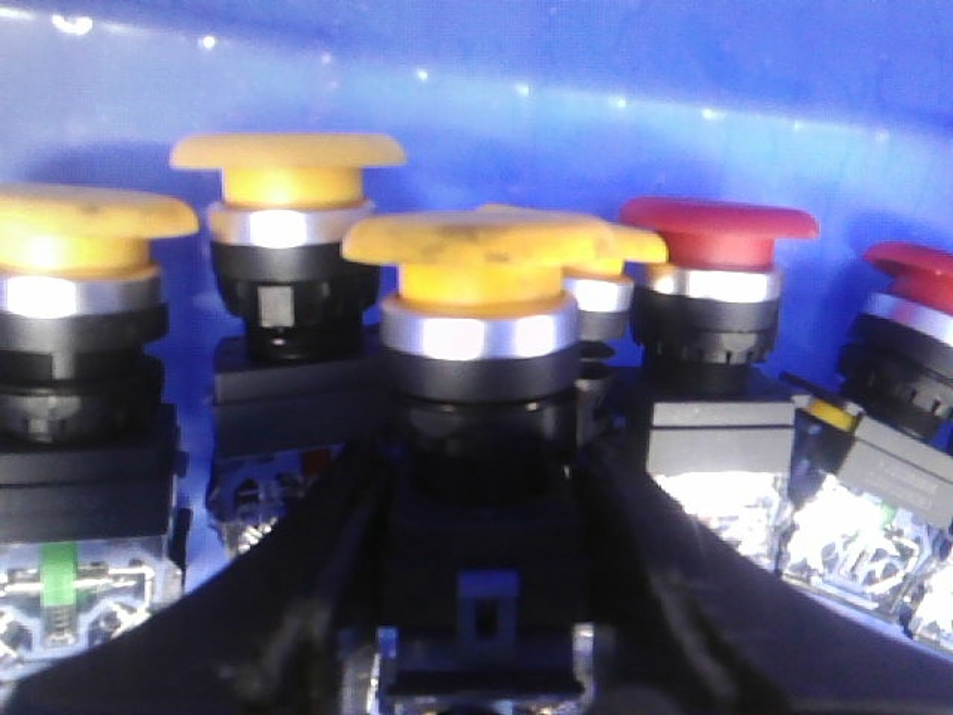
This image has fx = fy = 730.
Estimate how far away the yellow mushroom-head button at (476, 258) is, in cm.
9.4
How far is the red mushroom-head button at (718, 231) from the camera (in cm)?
14.4
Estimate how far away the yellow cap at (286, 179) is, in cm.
10.9
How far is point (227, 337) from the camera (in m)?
0.15
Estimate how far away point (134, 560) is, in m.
0.12
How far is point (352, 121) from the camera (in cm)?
14.5
